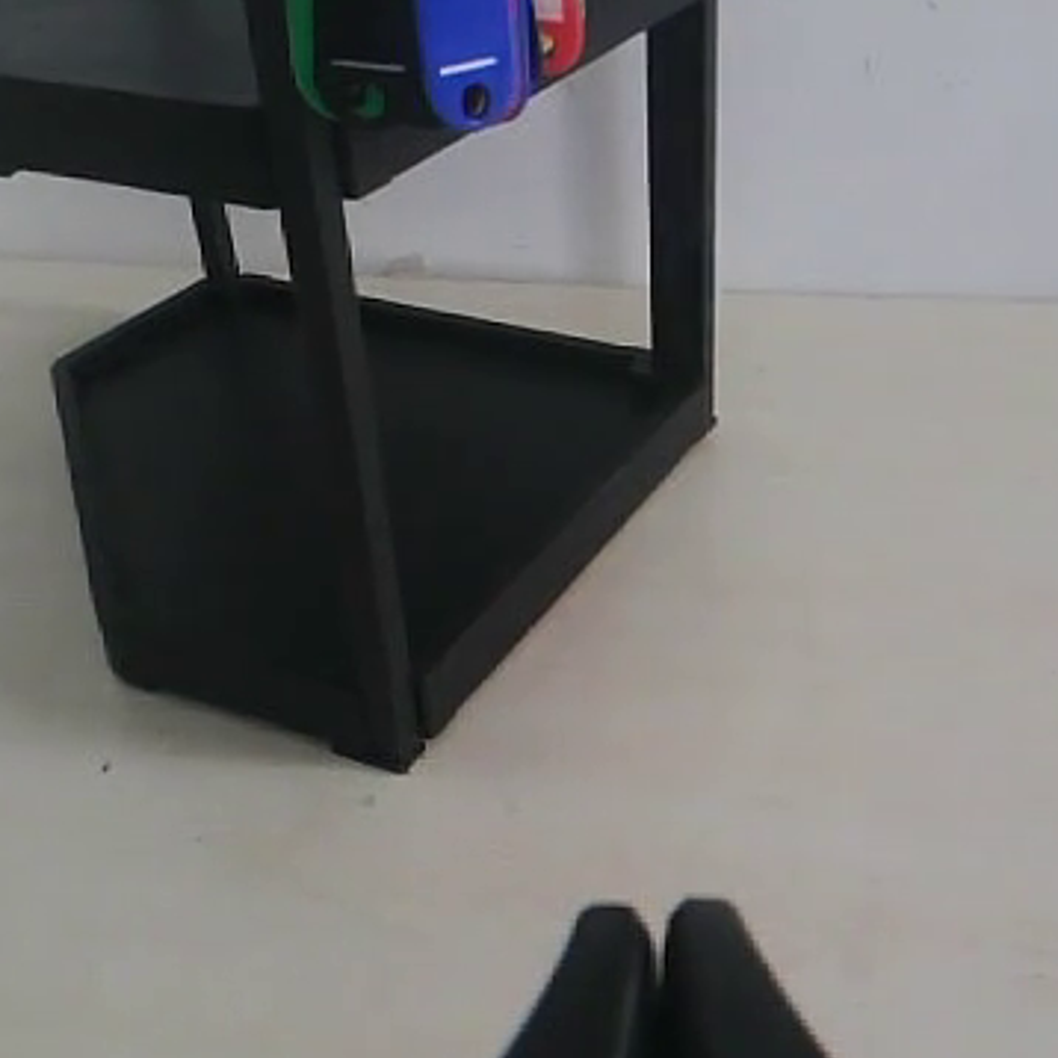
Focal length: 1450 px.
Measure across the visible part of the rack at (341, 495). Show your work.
Real size ≈ 24.6 cm
Opposite edges: (57, 370), (710, 370)
Size in pixels = 710 − 57 = 653 px
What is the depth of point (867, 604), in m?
0.466
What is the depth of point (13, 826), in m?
0.390
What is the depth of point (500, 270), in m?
0.694
